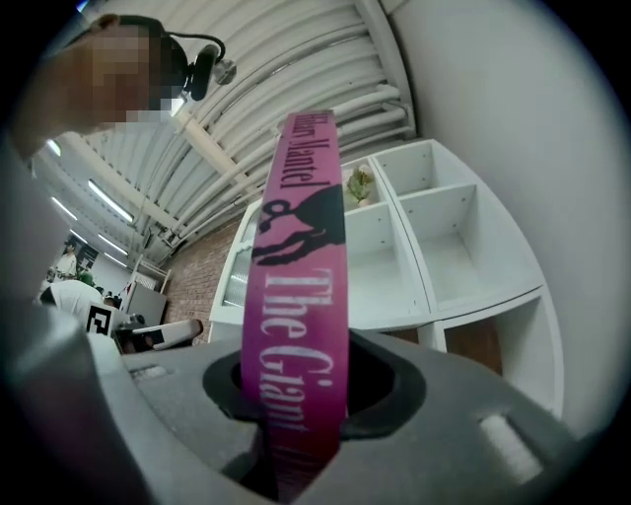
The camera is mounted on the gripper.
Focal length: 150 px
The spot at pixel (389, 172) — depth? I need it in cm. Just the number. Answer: 61.7
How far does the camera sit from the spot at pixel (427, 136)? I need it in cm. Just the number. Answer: 93.5
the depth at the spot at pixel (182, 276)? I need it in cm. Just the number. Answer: 179.2
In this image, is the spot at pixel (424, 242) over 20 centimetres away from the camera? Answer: yes
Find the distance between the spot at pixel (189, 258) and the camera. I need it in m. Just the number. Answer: 1.983
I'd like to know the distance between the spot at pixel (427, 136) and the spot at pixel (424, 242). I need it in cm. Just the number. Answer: 118.4
